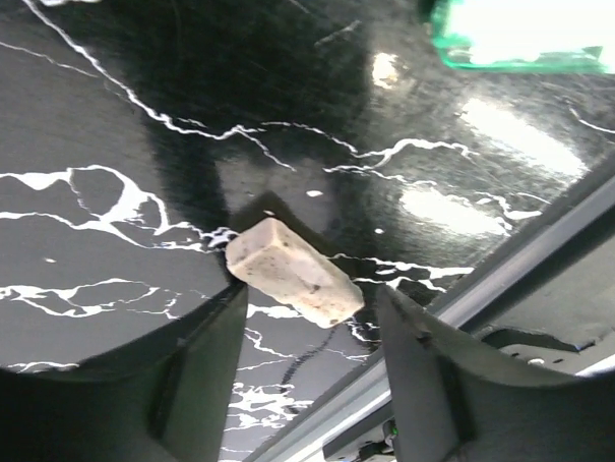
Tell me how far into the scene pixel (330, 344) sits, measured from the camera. Its depth is about 19.3cm.
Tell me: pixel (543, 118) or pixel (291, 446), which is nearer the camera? It's pixel (543, 118).
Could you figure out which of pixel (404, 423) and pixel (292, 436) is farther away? Probably pixel (292, 436).
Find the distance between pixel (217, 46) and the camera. Around 8.5cm.
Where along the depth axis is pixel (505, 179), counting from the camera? It's roughly 12.6cm from the lens.
